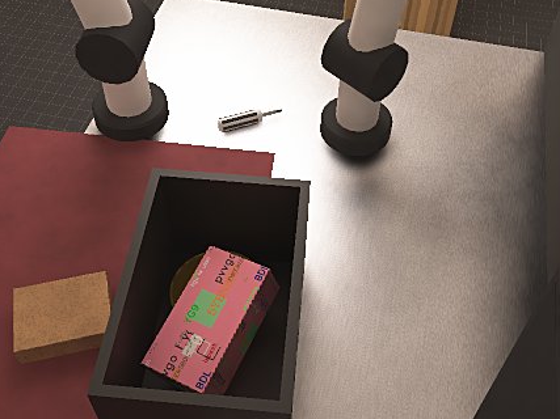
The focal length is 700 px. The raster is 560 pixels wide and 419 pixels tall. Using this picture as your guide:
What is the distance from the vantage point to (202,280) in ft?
2.780

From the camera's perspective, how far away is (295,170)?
1.106 m

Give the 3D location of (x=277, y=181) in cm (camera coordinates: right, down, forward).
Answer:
(-0.3, -3.5, 86.7)

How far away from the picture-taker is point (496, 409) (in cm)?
59.7

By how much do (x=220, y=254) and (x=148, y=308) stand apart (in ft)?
0.375

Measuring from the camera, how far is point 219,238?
0.964 metres

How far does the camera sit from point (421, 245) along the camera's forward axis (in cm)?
101.9

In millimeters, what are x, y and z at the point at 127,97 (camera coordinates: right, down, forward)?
(-240, -177, 1095)

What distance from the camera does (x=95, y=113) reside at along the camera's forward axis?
1.132m

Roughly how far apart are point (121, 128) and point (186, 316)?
40.9cm

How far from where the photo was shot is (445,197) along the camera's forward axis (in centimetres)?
107.7

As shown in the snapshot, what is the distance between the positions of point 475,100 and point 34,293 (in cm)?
78.8

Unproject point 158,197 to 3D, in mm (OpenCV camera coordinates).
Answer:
(-152, -16, 871)

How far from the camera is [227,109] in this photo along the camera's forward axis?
1.192 metres

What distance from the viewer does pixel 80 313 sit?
903mm

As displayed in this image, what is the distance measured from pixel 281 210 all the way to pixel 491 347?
1.080ft

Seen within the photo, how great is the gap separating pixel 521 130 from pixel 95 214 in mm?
710
